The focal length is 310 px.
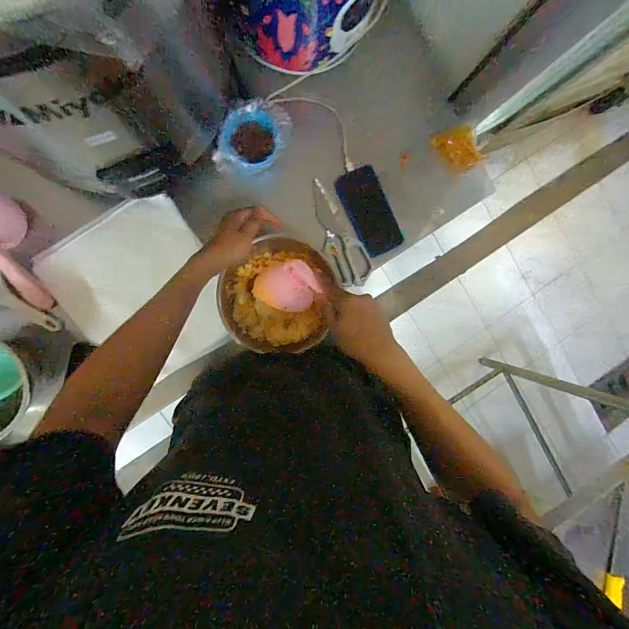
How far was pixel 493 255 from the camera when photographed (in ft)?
5.178

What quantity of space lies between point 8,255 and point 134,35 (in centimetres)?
38.8

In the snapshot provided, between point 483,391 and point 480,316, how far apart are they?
15.04 inches

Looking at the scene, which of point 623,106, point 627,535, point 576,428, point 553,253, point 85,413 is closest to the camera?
point 85,413

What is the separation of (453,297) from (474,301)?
4.04 inches

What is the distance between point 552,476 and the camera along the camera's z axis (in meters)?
1.535

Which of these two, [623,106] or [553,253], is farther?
[553,253]

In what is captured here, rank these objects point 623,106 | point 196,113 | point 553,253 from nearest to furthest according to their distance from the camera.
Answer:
1. point 196,113
2. point 623,106
3. point 553,253

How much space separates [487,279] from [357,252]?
1.267 metres

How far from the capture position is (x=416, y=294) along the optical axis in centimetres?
154.8

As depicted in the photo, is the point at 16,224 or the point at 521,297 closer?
the point at 16,224

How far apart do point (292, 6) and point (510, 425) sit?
1.811m

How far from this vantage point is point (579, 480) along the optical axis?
1.734 metres

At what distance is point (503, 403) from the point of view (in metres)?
1.526

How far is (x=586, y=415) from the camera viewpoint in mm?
1720

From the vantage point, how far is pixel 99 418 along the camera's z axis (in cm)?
31.8

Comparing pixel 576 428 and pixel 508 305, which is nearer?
pixel 508 305

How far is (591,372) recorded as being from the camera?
5.946ft

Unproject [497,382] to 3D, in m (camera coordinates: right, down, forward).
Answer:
(0.887, 0.331, 1.481)

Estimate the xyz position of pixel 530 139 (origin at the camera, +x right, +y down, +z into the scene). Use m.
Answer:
(1.065, -0.862, 1.510)

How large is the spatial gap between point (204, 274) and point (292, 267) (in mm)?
128

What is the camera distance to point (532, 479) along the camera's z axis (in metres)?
1.611

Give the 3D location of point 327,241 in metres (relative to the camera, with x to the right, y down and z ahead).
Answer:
(0.025, -0.136, 0.572)
